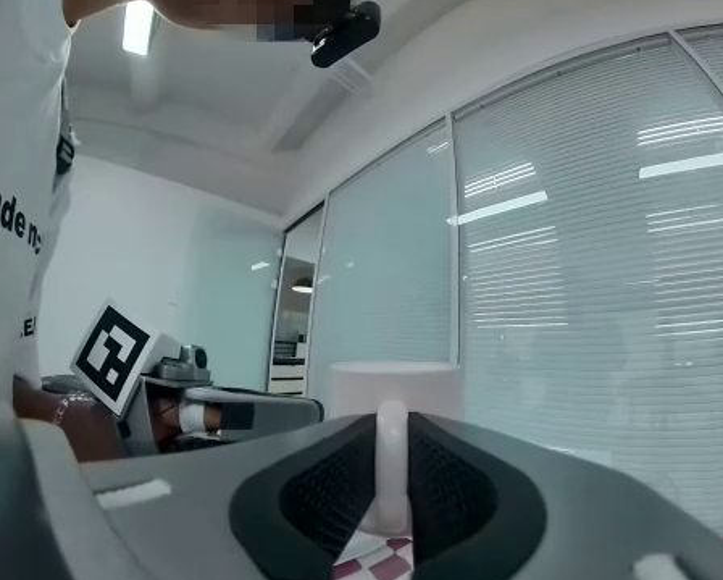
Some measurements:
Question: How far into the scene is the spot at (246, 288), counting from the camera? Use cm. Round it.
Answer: 229 cm

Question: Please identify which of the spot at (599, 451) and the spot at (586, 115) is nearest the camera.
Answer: the spot at (599, 451)

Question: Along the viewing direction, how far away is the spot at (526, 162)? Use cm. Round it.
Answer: 68 cm

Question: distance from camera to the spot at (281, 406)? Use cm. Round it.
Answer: 17 cm

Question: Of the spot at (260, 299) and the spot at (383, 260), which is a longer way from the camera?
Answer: the spot at (260, 299)

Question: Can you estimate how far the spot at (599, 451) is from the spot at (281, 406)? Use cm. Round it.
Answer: 75 cm

